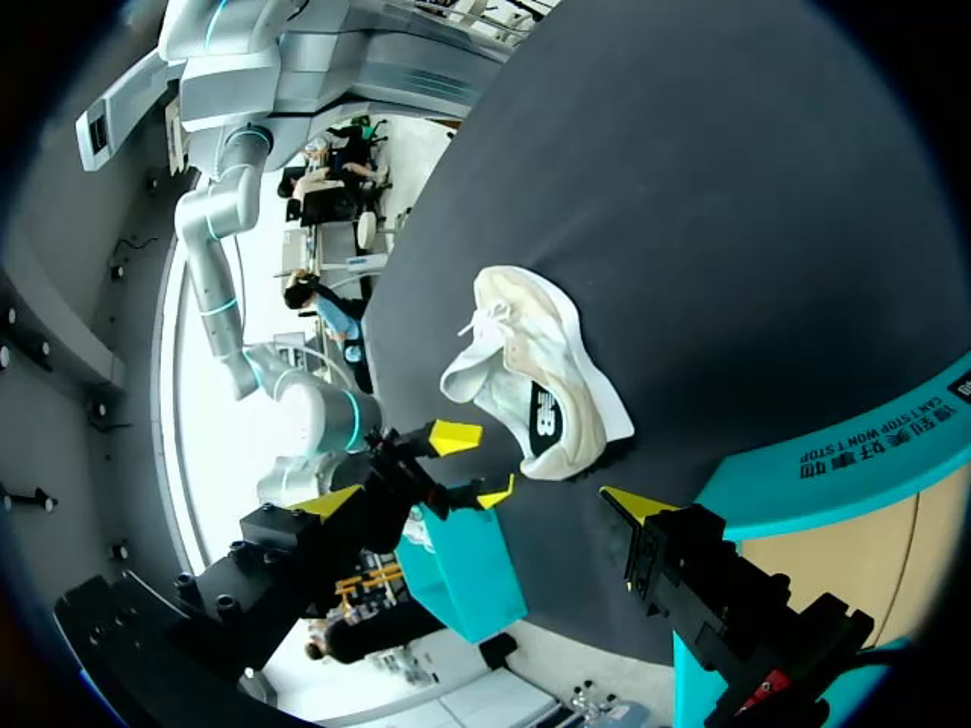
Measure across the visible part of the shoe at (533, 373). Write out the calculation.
Real size ≈ 19.9 cm
Opposite edges: (474, 314), (604, 444)
Size in the image = √((604 − 474)² + (444 − 314)²) = 184 px
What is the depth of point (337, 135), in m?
2.98
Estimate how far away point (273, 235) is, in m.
3.19
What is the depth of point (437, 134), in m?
2.09
